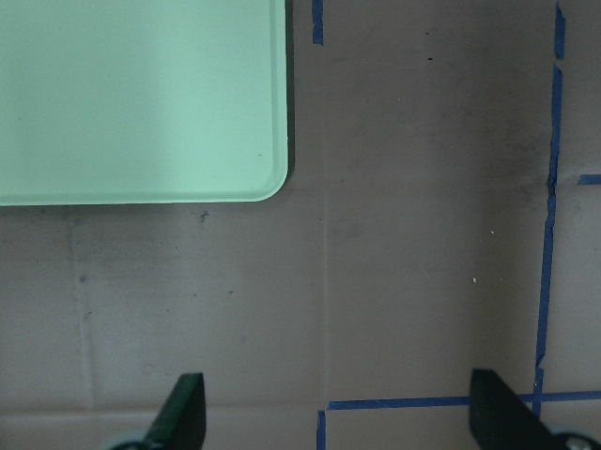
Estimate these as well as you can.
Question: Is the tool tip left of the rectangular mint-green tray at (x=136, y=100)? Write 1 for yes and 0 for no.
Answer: 0

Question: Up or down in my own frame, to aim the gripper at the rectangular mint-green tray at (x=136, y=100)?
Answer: In the end effector's frame, pointing straight at the rectangular mint-green tray at (x=136, y=100) requires the gripper to move up.

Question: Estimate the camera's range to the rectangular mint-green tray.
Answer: Looking through the camera, the rectangular mint-green tray is about 16.4 inches away.

